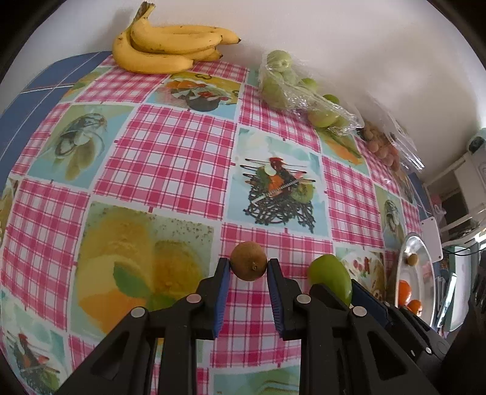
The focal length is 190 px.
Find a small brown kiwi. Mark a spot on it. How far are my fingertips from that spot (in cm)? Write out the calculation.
Where the fingertips would meet: pixel (245, 262), depth ≈ 13.1 cm
Small brown kiwi: pixel (248, 258), depth ≈ 11.4 cm
Forward = object depth − fingertip depth = 11.4 − 13.1 = -1.7 cm
Right of the fingertips ≈ 0.2 cm
Down from the fingertips ≈ -0.7 cm
Total distance = √(forward² + right² + down²) = √((-1.7)² + 0.2² + (-0.7)²) = 1.8 cm
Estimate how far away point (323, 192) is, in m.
0.210
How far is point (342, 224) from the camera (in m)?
0.204
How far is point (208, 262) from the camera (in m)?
0.138
